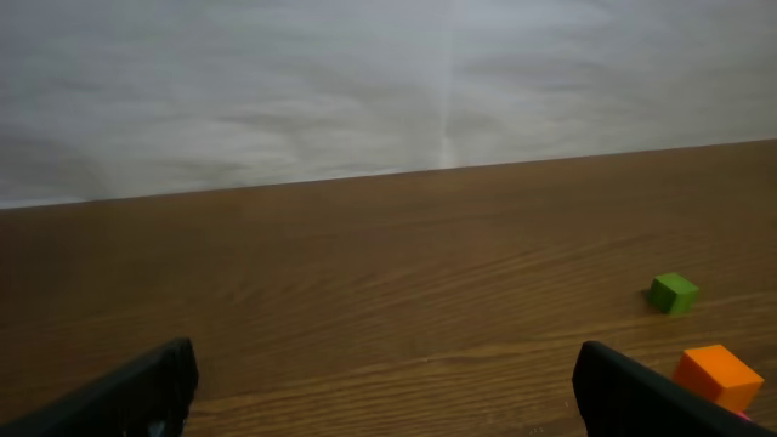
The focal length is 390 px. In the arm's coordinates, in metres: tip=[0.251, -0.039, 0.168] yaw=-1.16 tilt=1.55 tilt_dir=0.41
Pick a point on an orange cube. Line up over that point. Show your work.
Orange cube: at (719, 373)
Going straight down, the gripper lands: below the image
Error right in the image ≈ 0.184 m
Error up in the image ≈ 0.095 m
Image right, in the arm's axes = (cos(yaw), sin(yaw)) = (cos(-1.16), sin(-1.16)) = (0.399, -0.917)
Image up, in the arm's axes = (-sin(yaw), cos(yaw)) = (0.917, 0.399)
Move = error right × image right + error up × image up = 0.184 × (0.399, -0.917) + 0.095 × (0.917, 0.399) = (0.161, -0.131) m
New position = tip + move = (0.251, -0.039) + (0.161, -0.131) = (0.412, -0.170) m
Length of the move = √(0.161² + (-0.131)²) = 0.208 m
Lined up already (within 0.02 m)? 0.208 ≥ 0.02, so no
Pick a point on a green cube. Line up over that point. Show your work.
Green cube: at (674, 291)
Going straight down, the gripper lands: below the image
Error right in the image ≈ 0.254 m
Error up in the image ≈ 0.231 m
Image right, in the arm's axes = (cos(yaw), sin(yaw)) = (cos(-1.16), sin(-1.16)) = (0.399, -0.917)
Image up, in the arm's axes = (-sin(yaw), cos(yaw)) = (0.917, 0.399)
Move = error right × image right + error up × image up = 0.254 × (0.399, -0.917) + 0.231 × (0.917, 0.399) = (0.313, -0.141) m
New position = tip + move = (0.251, -0.039) + (0.313, -0.141) = (0.564, -0.180) m
Length of the move = √(0.313² + (-0.141)²) = 0.343 m
Lined up already (within 0.02 m)? 0.343 ≥ 0.02, so no
